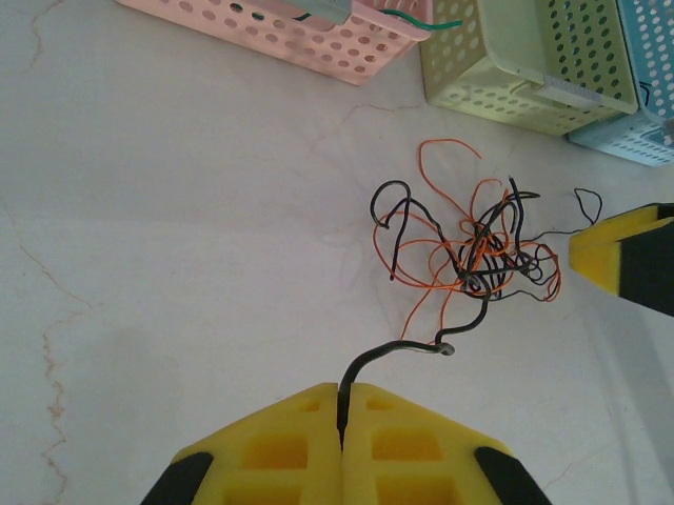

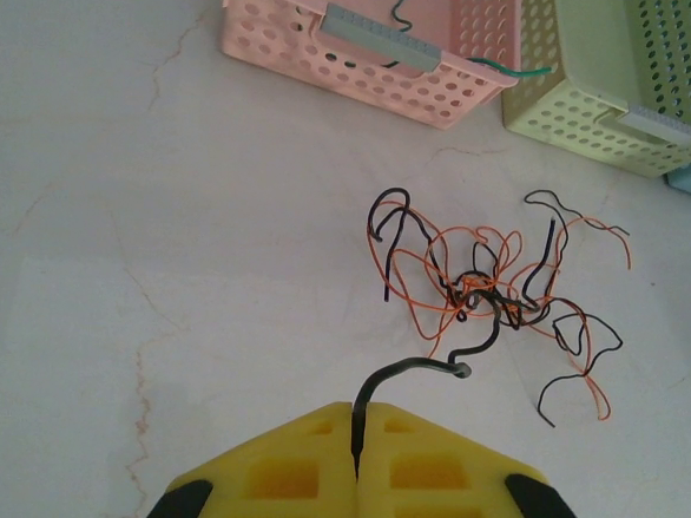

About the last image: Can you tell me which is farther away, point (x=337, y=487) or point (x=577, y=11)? point (x=577, y=11)
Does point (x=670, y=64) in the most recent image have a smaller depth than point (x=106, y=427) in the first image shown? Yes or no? No
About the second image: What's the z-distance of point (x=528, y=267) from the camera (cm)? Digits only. 38
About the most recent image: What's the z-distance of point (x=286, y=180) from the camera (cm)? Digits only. 32
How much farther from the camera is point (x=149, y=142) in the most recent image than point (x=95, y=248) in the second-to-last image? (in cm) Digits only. 6
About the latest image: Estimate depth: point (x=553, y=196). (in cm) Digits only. 42
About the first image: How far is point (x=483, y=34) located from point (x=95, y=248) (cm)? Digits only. 31
